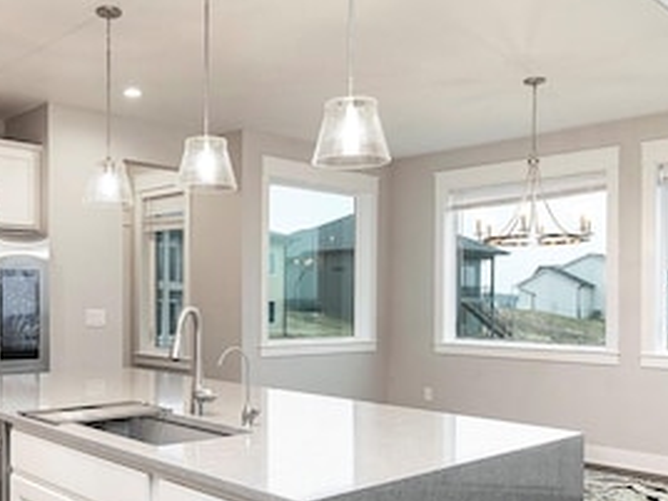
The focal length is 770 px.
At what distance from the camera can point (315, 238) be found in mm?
7064

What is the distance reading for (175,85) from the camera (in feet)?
16.1

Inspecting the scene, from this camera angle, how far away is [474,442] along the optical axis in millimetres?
2237

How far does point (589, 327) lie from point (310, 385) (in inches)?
88.1

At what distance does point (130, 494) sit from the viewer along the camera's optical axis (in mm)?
1954

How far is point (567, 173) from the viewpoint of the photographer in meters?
6.51

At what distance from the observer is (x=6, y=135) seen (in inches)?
220

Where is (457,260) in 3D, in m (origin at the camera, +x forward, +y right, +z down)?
(7.23, 1.04, 0.11)

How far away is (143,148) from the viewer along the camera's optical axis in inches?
226

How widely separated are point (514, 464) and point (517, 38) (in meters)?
2.79

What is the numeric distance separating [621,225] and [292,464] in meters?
4.96

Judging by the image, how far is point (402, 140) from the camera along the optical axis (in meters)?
6.77

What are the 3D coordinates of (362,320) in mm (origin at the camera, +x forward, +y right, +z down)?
(7355, 225, 669)

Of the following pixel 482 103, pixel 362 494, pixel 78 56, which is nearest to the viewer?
pixel 362 494

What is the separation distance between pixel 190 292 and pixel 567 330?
121 inches

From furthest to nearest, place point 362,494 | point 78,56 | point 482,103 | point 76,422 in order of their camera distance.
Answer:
point 482,103 > point 78,56 > point 76,422 > point 362,494

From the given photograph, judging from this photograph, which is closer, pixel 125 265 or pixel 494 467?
pixel 494 467

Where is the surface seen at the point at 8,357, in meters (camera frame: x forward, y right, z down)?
(4.62, -2.10, 0.69)

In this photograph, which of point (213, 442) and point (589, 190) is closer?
point (213, 442)

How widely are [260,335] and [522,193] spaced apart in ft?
8.18

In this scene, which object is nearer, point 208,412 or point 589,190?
point 208,412

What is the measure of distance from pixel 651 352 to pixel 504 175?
1.79 meters

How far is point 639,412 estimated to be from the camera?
19.9 feet
